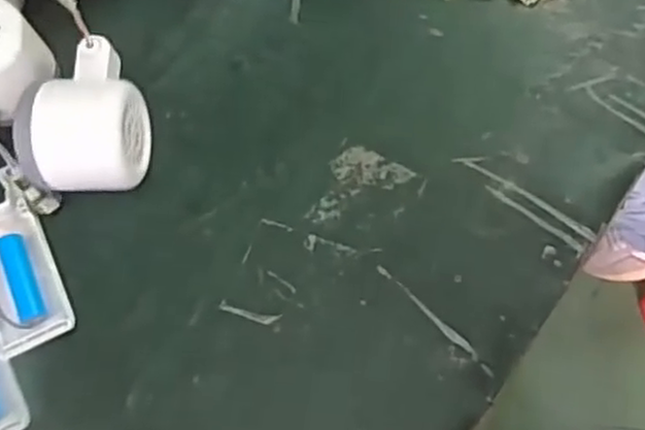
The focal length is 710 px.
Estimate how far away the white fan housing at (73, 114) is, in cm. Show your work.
Endpoints: (88, 37), (87, 192)
Actual size: about 8.5 cm
Apparent size = sqrt((88 - 87)^2 + (192 - 37)^2) = 155 px
Distance from the camera = focal length * actual size / apparent size = 710 * 8.5 / 155 = 38.9 cm
